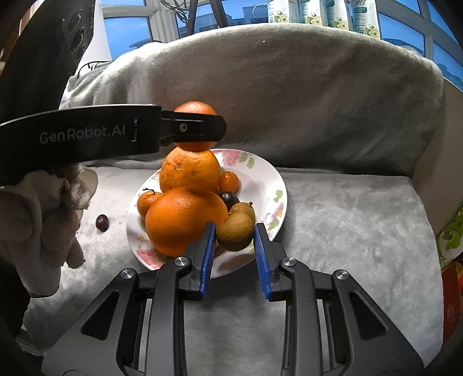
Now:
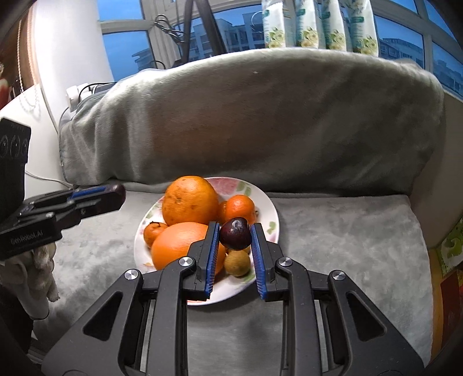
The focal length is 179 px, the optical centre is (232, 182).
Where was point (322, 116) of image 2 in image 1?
[328, 87]
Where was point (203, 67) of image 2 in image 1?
[211, 36]
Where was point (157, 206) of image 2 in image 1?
[153, 178]
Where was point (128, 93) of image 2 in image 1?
[130, 63]
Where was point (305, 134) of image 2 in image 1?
[311, 105]
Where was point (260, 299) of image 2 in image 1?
hidden
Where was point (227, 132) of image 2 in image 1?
[231, 100]
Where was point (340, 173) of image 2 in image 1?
[344, 148]
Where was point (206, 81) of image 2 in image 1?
[213, 48]
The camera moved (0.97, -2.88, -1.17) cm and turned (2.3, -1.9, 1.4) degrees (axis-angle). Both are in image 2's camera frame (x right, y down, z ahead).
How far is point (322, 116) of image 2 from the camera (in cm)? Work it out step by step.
Same point in image 1: (328, 87)
Lens distortion: too large to triangulate
Depth by eye: about 17.0 cm
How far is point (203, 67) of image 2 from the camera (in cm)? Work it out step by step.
Same point in image 1: (211, 36)
Lens distortion: too large to triangulate
Depth by eye: about 17.0 cm
